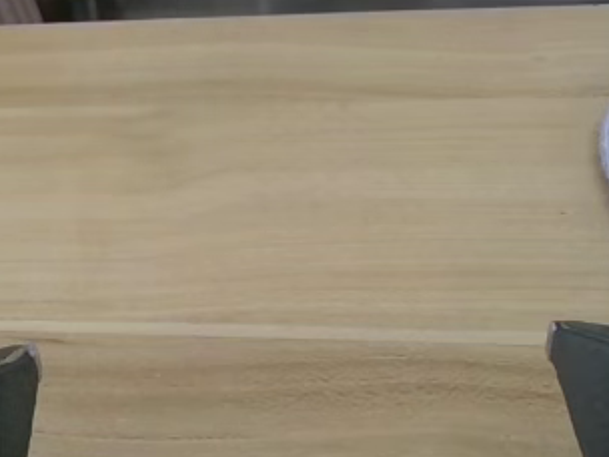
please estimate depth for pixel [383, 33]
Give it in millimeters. 218 millimeters
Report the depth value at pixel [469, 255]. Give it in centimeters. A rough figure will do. 17 centimeters
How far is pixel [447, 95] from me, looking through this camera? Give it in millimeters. 201 millimeters
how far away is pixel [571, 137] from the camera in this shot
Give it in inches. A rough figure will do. 7 inches
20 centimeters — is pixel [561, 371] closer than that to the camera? yes
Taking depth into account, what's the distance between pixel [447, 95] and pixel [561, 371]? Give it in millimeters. 106 millimeters
